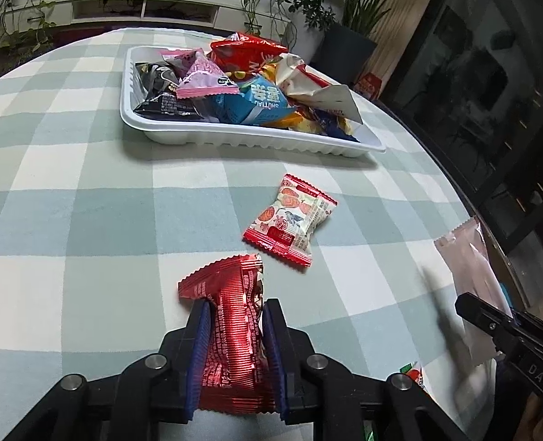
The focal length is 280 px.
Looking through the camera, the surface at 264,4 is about one thousand five hundred sixty-four millimetres away.
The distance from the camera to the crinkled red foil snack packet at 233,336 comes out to one hundred four millimetres.
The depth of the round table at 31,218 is one hundred twenty-four millimetres.
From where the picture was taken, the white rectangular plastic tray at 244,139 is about two hundred twenty-nine millimetres away.
